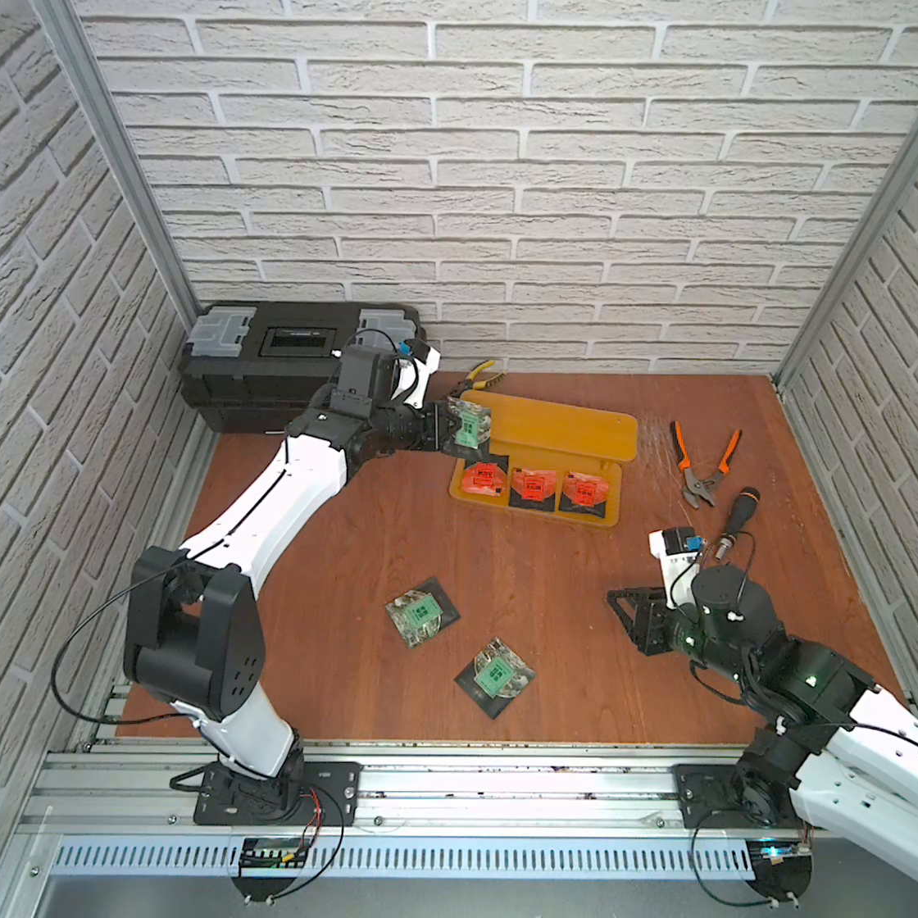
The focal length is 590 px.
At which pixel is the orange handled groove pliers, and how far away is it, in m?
(695, 490), 1.047 m
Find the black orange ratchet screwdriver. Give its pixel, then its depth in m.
(750, 496), 1.013 m
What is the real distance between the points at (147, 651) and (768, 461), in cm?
103.3
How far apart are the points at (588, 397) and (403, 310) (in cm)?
40.7
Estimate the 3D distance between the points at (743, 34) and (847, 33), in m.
0.136
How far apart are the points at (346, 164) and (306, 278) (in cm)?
23.6
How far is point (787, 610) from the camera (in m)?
0.921
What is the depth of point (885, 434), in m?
0.967
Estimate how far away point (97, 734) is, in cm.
82.0
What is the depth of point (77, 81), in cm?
80.7
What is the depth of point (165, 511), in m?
1.068
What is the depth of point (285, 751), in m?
0.653
